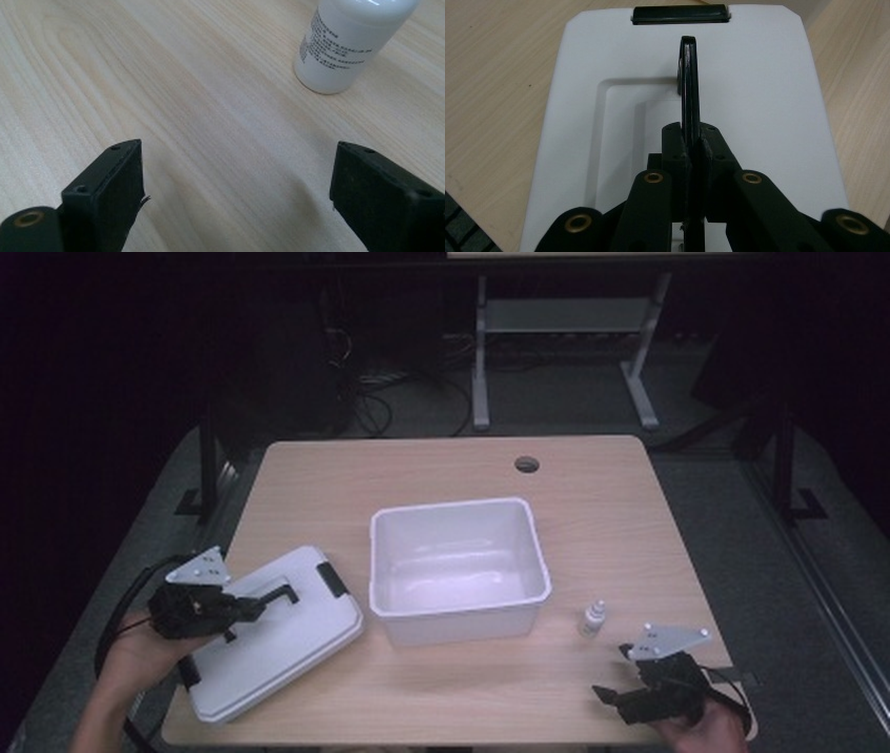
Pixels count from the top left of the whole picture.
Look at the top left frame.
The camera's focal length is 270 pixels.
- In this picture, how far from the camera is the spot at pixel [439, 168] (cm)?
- around 12.3 centimetres
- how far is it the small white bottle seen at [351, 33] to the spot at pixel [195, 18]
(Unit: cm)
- around 8.3 centimetres
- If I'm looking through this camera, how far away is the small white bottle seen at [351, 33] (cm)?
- around 10.0 centimetres
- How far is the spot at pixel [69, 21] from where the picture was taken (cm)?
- around 14.5 centimetres
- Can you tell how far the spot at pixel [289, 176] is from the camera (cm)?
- around 11.7 centimetres
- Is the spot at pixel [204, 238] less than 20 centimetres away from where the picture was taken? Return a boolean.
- true
